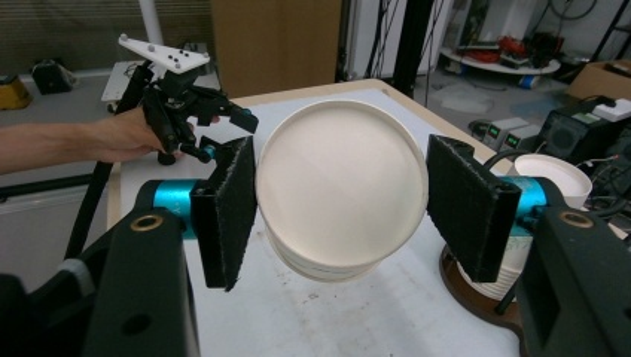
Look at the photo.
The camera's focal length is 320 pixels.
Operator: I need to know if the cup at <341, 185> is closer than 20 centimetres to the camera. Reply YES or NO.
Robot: YES
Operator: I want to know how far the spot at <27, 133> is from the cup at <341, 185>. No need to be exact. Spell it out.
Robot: forty-three centimetres
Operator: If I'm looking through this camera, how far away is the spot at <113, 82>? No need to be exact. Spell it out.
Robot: two hundred sixteen centimetres
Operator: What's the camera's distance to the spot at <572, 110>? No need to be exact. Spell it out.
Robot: one hundred forty-five centimetres
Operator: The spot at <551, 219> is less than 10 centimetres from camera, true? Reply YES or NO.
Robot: YES
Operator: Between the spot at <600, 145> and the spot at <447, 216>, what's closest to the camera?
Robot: the spot at <447, 216>
